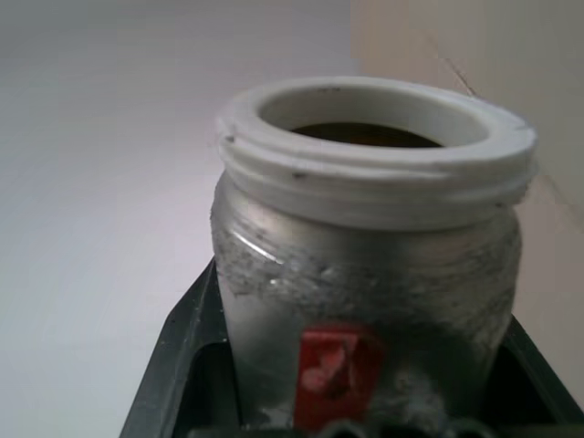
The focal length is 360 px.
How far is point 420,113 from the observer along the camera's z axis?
2.53 inches

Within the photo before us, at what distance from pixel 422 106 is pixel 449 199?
17 millimetres

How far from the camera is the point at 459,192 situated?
0.07m

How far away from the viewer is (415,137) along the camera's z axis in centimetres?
6.6

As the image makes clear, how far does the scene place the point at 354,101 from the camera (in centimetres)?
6.3

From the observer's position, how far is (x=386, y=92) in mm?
64

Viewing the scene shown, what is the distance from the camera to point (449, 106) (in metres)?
0.06

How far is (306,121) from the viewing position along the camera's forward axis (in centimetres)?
6.3

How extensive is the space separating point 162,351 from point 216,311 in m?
0.01

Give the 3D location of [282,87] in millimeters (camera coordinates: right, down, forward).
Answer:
(-2, -23, 61)

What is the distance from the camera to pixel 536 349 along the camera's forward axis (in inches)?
2.58

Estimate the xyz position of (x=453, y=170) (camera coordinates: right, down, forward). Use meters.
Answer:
(0.029, -0.009, 0.064)

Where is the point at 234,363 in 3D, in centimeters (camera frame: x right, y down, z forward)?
(-1.0, 2.4, 6.0)

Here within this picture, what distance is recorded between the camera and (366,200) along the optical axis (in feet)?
0.19

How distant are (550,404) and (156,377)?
0.06 metres
